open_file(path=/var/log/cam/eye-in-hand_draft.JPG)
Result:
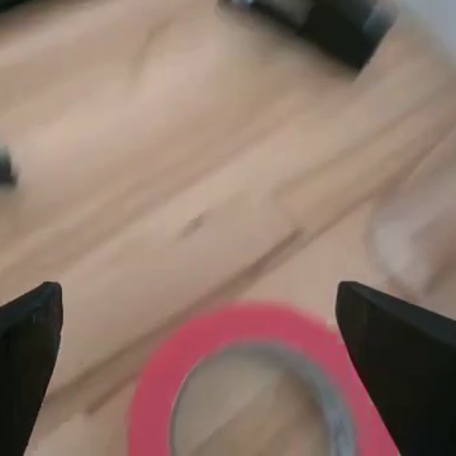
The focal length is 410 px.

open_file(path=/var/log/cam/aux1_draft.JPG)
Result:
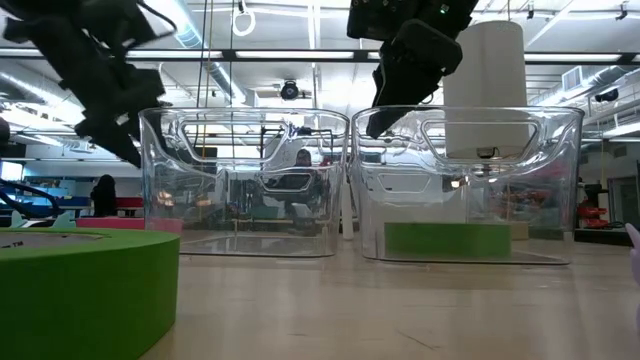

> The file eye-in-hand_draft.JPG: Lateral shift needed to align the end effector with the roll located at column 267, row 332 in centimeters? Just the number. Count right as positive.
4.1
